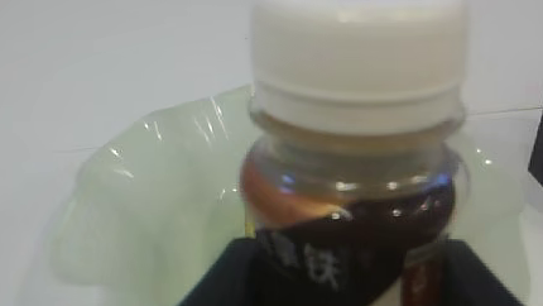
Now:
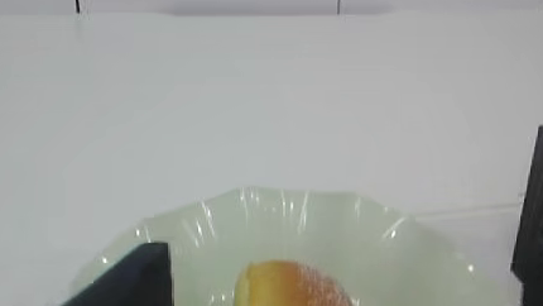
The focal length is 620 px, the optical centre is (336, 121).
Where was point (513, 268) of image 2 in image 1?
[530, 169]
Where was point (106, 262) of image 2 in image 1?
[117, 153]
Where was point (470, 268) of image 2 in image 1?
[488, 162]
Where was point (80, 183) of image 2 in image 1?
[86, 85]
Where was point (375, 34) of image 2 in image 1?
out of view
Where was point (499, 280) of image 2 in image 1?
[516, 177]
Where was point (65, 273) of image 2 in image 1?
[74, 170]
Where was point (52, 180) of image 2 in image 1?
[57, 81]
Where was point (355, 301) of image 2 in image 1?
hidden
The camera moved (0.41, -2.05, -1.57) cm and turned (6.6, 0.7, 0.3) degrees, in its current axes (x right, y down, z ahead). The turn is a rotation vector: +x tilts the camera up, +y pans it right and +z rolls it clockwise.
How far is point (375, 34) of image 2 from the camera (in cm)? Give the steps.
Same point in image 1: out of view, so can't triangulate
Estimated depth ~ 95.6 cm
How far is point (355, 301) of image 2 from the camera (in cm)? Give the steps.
Same point in image 1: hidden, so can't triangulate
Estimated depth ~ 38.6 cm
